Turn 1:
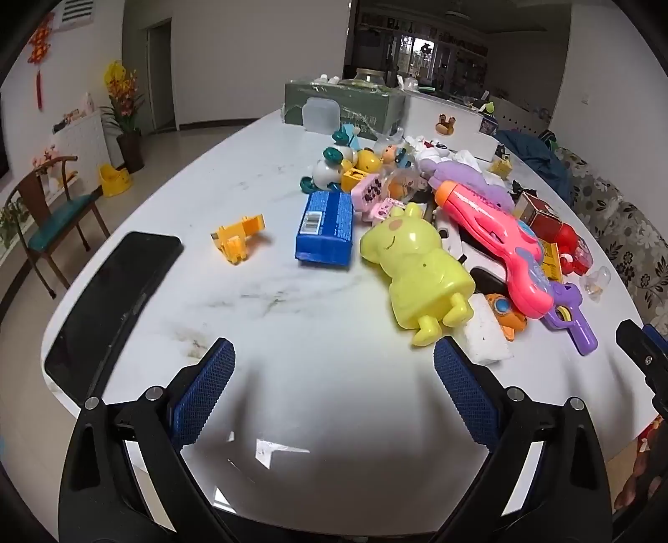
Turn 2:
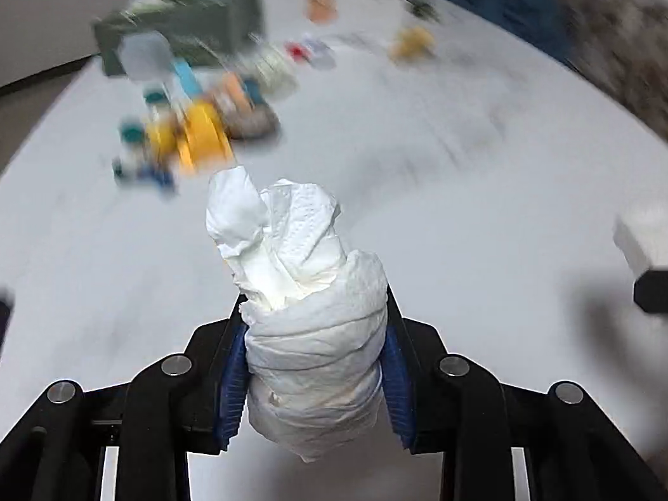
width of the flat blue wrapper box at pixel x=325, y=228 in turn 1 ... 41 millimetres
